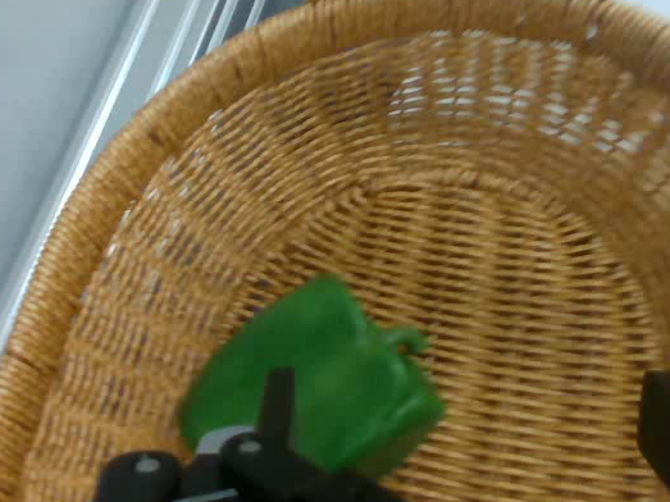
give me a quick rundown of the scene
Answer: The camera is looking down into a round, brown woven basket with a green bell pepper lying inside. Dark gripper parts show at the bottom and right edges, and there's a pale surface with metallic-looking strips outside the basket at upper left. The image is a bit blurry.
I'm checking: the green pepper seen at (315, 387) further than 10 cm from the camera? Return a boolean.
Answer: True
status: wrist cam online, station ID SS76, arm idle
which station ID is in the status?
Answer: SS76
What distance separates the surface at (580, 115) from the green pepper seen at (315, 387)? A rough figure will do.
Answer: 15 cm.
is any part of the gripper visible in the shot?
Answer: Yes, at the edges
Farther one, the surface at (222, 247) or the surface at (108, 132)?
Answer: The surface at (108, 132).
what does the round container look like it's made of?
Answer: Woven wicker or rattan
